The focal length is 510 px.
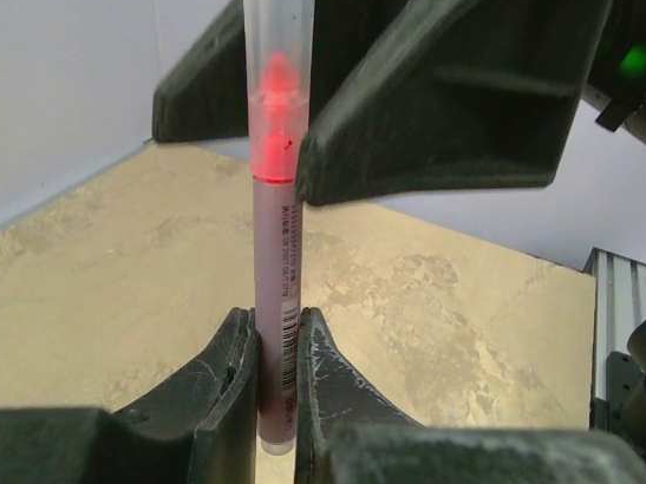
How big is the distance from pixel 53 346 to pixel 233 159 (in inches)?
16.97

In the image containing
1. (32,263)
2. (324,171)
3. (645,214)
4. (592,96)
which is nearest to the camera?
(324,171)

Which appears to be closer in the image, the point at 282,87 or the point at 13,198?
the point at 282,87

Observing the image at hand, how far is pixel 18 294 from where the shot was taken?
0.549m

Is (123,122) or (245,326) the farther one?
(123,122)

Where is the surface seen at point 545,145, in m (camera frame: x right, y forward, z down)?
(0.055, 0.128, -0.024)

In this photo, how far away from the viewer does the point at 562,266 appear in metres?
0.745

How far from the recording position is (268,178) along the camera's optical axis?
104 millimetres

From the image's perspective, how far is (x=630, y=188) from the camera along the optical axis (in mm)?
651

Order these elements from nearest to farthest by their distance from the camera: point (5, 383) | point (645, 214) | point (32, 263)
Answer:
1. point (5, 383)
2. point (32, 263)
3. point (645, 214)

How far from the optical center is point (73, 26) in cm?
67.3

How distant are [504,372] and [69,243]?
53.2cm

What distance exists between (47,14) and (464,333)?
64.8 centimetres

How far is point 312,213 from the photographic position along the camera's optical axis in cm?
73.4

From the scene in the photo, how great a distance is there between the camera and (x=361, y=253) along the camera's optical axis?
0.670 m

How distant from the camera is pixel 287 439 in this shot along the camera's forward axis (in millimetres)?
128

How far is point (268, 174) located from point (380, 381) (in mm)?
438

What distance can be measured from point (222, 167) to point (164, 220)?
16.7 centimetres

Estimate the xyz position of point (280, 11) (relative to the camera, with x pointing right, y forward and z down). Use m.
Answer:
(-0.008, 0.090, -0.041)

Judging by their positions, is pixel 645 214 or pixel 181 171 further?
pixel 181 171

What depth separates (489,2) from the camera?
104 millimetres

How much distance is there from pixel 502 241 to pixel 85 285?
1.878 ft

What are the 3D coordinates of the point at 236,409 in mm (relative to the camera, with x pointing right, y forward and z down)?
(-15, 86, 28)
